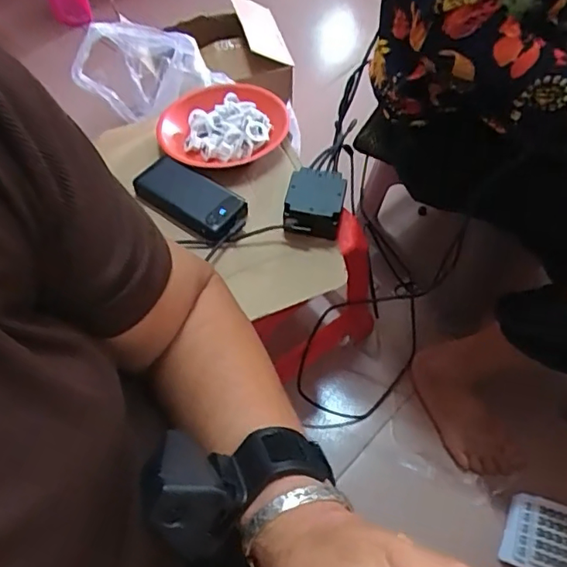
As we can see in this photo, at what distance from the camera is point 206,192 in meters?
0.75

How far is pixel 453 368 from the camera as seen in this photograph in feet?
2.79

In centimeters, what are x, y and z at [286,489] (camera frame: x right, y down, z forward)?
(0.1, 9.4, 25.5)

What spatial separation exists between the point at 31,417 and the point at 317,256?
533 millimetres

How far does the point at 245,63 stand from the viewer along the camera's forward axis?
1.05 metres

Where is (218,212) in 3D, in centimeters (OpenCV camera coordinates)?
(-8.5, -9.3, 73.2)

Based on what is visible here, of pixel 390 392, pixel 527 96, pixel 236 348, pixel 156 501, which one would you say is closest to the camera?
pixel 156 501

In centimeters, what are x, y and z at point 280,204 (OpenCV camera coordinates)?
(-0.5, -10.7, 75.8)

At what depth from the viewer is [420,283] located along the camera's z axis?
0.91 m

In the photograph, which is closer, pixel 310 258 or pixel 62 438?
pixel 62 438

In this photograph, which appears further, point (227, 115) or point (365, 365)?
point (365, 365)

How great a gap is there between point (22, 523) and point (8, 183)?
0.13 m

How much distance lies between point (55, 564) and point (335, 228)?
1.767 ft

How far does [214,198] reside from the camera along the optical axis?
745mm

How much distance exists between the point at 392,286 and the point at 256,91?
39.6cm

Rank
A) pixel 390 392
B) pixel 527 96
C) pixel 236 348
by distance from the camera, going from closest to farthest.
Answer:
1. pixel 236 348
2. pixel 527 96
3. pixel 390 392

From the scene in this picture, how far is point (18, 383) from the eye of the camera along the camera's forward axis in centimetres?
22.0

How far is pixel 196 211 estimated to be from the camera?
731mm

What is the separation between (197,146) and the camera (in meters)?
0.80

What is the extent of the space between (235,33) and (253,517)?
97.6 centimetres

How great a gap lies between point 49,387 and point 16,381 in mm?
15

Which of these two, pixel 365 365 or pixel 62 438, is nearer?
pixel 62 438

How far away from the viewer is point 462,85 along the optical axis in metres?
0.57
